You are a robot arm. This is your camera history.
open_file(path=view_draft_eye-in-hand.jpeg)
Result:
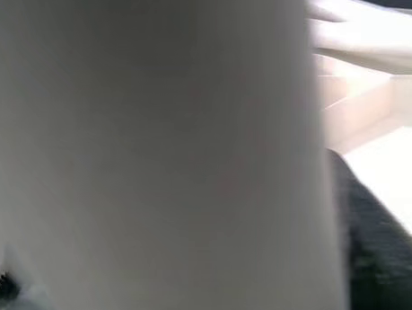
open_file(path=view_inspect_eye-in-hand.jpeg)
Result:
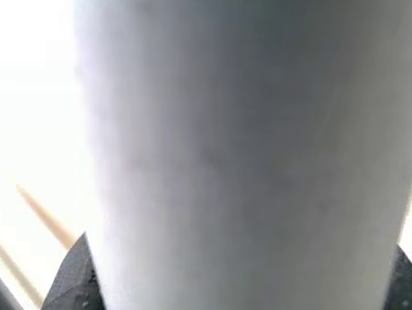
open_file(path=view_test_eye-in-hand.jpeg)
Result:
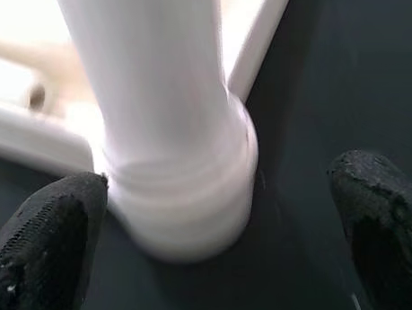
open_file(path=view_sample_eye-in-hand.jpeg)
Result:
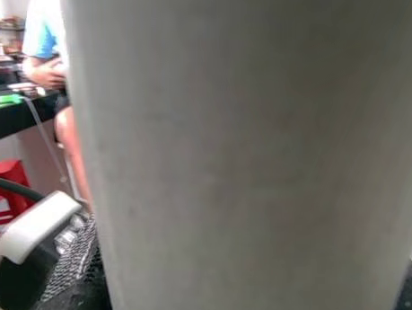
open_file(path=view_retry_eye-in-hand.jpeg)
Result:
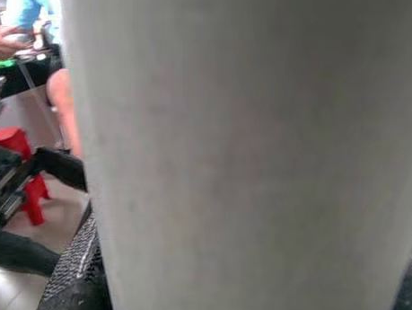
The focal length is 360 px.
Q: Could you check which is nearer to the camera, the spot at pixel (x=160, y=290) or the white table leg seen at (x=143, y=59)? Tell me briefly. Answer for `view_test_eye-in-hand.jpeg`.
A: Closer: the white table leg seen at (x=143, y=59)
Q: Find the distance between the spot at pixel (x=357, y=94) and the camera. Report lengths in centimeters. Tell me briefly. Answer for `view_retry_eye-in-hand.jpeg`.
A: 4.4 cm, roughly.
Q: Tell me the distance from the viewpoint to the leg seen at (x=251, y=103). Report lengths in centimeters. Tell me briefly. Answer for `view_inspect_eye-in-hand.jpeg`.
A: 4.2 cm from the camera.
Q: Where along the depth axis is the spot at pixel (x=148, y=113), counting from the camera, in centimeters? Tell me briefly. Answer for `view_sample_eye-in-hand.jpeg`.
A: Around 5.1 cm.
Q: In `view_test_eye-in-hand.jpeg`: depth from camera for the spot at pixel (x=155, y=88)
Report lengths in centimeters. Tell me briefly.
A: I'd say 8.1 cm.
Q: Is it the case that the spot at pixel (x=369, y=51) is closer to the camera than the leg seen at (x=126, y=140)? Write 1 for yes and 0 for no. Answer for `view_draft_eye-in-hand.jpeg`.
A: 0
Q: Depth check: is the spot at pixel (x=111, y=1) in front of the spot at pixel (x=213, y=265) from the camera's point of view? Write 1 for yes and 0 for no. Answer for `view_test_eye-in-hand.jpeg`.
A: 1
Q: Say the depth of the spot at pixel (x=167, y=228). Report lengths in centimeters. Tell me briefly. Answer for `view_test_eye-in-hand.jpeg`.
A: That's 11.5 cm.
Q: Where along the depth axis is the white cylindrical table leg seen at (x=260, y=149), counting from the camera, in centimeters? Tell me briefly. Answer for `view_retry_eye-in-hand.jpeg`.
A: It's about 4.7 cm away.
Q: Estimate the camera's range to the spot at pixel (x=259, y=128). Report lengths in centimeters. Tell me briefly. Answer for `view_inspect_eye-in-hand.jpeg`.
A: It's about 4.4 cm away.
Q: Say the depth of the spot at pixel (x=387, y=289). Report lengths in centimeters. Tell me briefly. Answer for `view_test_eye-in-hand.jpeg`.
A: About 7.6 cm from the camera.
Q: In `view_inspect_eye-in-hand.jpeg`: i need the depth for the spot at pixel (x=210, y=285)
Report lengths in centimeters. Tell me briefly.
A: 5.5 cm, roughly.
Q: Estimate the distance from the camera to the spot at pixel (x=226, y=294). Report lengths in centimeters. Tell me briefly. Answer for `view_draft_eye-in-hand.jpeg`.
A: Its depth is about 6.2 cm.
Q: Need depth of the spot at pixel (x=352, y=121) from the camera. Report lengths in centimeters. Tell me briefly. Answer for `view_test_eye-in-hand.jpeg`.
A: It's 15.4 cm away.
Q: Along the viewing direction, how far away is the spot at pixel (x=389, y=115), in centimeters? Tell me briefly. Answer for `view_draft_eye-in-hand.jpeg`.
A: The depth is 28.3 cm.
